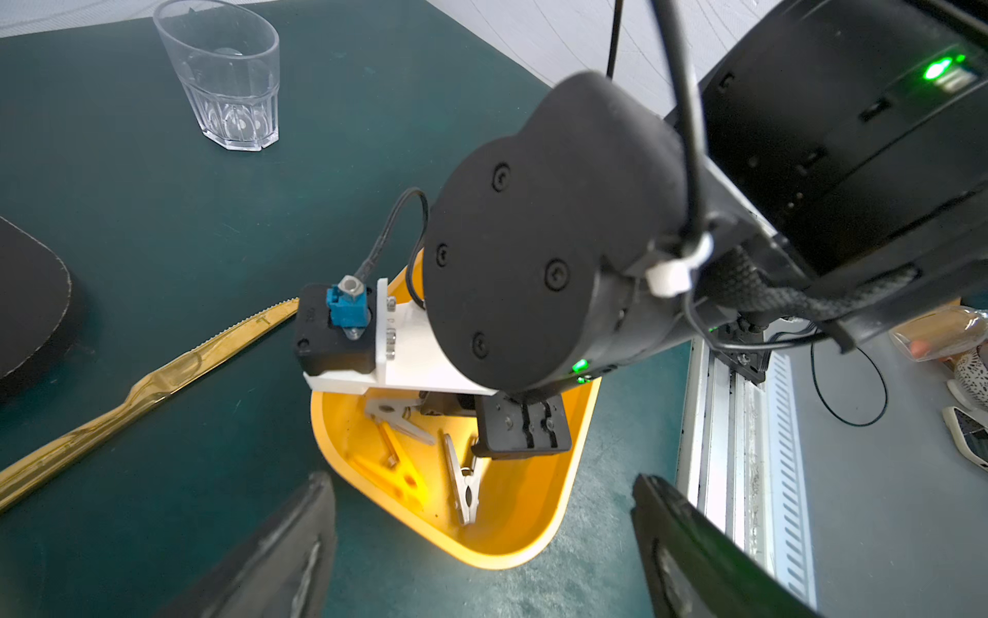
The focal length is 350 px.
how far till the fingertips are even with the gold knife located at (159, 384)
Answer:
Roughly 10.6 centimeters.
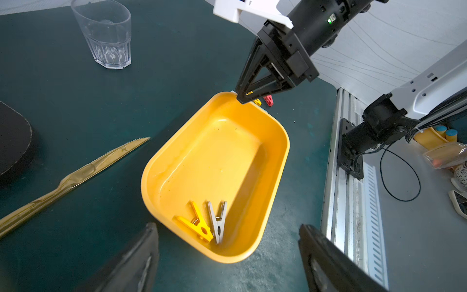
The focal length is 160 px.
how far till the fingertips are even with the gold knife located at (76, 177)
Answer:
Roughly 11.0 centimeters.
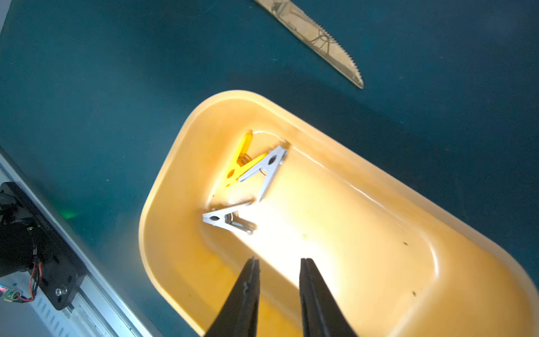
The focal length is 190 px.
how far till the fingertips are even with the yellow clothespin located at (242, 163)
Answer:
Roughly 11.5 centimeters.
